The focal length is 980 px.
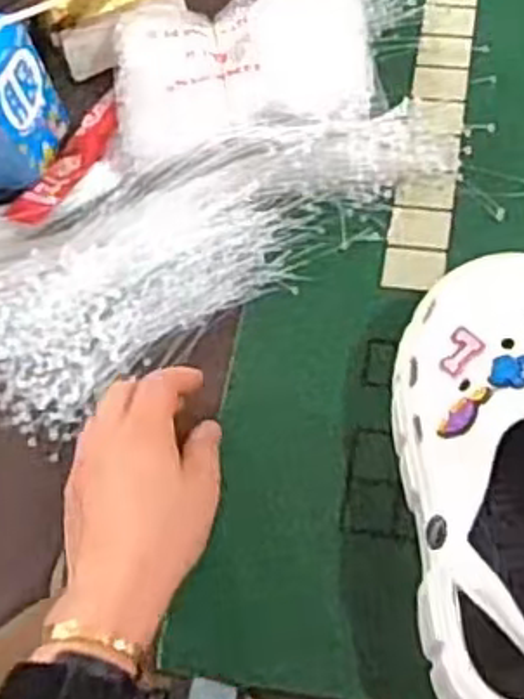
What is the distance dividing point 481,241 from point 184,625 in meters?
0.288

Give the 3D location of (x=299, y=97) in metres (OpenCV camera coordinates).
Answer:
(0.024, -0.168, 0.639)

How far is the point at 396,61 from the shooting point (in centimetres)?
68.2

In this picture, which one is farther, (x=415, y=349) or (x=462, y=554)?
(x=415, y=349)

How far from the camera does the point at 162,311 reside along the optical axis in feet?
2.010

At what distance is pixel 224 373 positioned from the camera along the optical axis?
0.598 metres

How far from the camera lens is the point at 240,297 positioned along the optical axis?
0.615 meters

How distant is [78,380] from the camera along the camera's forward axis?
60.5cm

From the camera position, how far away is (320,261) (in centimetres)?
61.9

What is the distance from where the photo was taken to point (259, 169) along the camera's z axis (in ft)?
2.055

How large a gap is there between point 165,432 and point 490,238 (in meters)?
0.250

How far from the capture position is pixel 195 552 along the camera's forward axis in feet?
1.649

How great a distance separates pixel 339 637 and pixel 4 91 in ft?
1.238

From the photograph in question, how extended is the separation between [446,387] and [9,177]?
32.8 cm

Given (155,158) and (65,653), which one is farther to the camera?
(155,158)

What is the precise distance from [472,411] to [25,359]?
0.283 m

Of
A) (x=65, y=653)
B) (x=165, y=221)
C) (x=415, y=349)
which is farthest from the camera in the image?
(x=165, y=221)

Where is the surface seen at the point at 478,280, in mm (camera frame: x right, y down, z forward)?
(116, -37, 520)

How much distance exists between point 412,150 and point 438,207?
41 millimetres

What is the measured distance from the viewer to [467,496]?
0.461 m

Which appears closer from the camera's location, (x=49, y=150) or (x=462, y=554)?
(x=462, y=554)

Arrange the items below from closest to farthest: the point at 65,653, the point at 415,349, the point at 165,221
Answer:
the point at 65,653
the point at 415,349
the point at 165,221

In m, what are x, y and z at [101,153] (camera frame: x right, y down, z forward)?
(-0.109, -0.134, 0.665)
